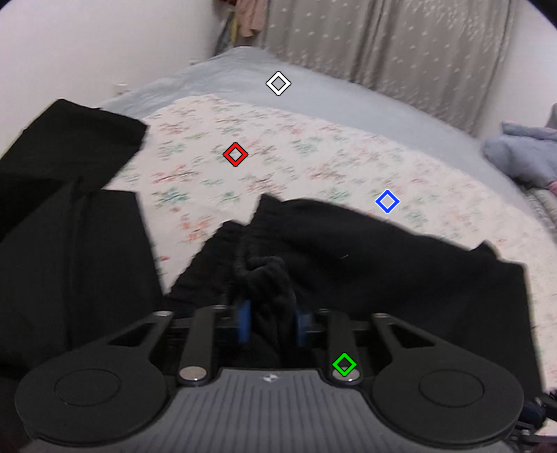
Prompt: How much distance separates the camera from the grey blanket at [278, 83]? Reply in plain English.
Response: The grey blanket at [278, 83] is at a depth of 72.3 cm.

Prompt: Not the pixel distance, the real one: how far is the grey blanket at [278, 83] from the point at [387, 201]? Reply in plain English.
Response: The point at [387, 201] lies at a distance from the grey blanket at [278, 83] of about 60.2 cm.

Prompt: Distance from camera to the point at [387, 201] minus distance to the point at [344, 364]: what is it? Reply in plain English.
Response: Depth-wise, the point at [387, 201] exceeds the point at [344, 364] by 27.3 cm.

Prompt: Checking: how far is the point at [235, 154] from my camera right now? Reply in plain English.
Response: In camera coordinates, the point at [235, 154] has a depth of 34.5 cm.

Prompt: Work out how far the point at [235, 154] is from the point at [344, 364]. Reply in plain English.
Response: The estimated distance from the point at [344, 364] to the point at [235, 154] is 32.7 cm.

